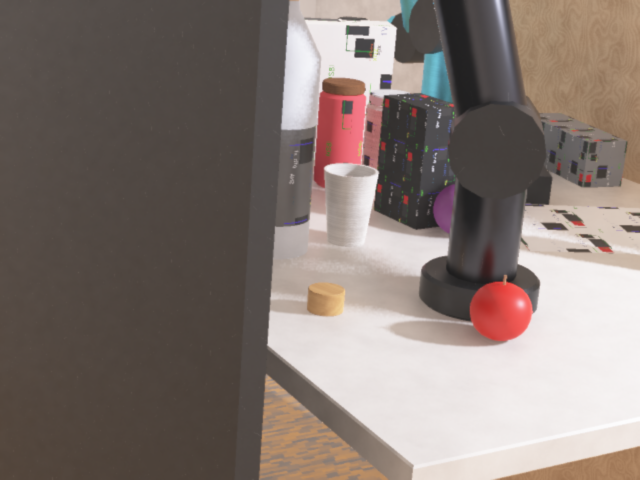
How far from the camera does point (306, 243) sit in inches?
57.82

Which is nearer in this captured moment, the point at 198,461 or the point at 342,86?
the point at 198,461

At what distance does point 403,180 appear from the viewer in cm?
160.3

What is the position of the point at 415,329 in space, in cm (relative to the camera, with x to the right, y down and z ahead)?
(9.8, 9.1, 126.4)

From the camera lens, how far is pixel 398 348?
1.213 meters

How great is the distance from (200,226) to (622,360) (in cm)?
52.2

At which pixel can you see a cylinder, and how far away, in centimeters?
(325,299), 127.4 centimeters

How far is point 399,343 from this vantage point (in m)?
1.225

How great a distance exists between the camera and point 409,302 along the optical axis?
52.66 inches

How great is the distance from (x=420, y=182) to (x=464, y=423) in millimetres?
560

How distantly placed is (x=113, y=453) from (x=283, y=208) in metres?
0.411

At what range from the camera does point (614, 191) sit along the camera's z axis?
1.854 m

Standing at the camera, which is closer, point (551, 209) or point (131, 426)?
point (131, 426)

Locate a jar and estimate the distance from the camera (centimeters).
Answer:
(339, 124), 171.6 centimeters

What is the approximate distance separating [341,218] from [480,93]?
1.002 ft

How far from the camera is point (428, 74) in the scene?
2004 mm

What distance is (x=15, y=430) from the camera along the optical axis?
1.411 meters

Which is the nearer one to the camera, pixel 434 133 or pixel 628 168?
pixel 434 133

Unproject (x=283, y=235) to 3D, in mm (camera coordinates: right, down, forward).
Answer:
(-42, -5, 1435)
